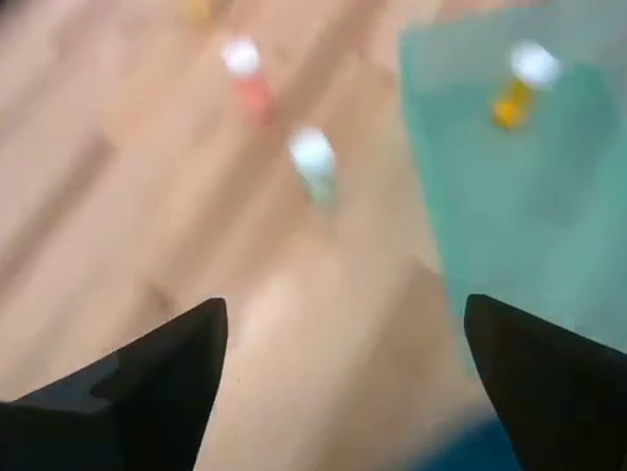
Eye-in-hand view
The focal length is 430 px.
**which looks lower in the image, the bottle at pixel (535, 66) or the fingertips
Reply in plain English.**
In the image, the fingertips appear lower than the bottle at pixel (535, 66).

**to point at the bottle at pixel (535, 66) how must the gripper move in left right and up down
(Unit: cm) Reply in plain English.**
15 cm to the right and 7 cm up, roughly.

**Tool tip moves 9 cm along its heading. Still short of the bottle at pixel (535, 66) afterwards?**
Yes.

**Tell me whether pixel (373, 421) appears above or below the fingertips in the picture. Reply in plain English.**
In the picture, pixel (373, 421) is below the fingertips.

